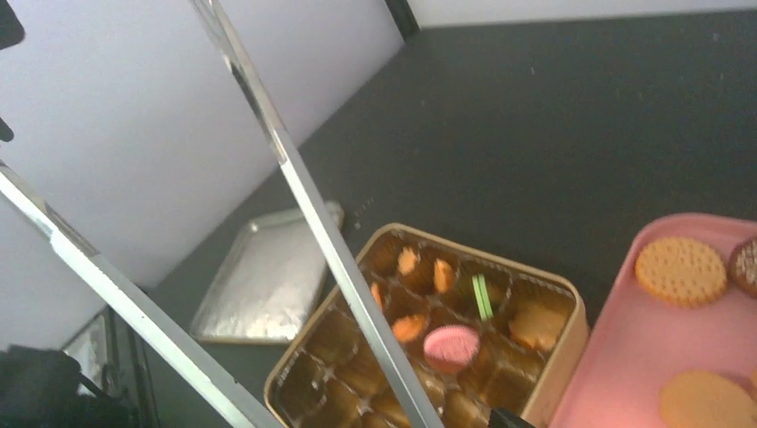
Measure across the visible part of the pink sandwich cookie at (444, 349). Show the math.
True size ≈ 3.6 cm
Edge pixels: (424, 349), (477, 349)
Size in the image = 477 - 424 = 53 px
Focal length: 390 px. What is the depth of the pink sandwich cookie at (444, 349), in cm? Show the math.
Depth = focal length × true size / size in the image = 390 × 3.6 / 53 = 26.5 cm
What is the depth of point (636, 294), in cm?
26.2
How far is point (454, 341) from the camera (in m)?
0.265
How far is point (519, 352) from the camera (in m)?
0.254
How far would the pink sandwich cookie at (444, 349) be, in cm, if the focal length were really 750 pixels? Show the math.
Depth = focal length × true size / size in the image = 750 × 3.6 / 53 = 50.9 cm
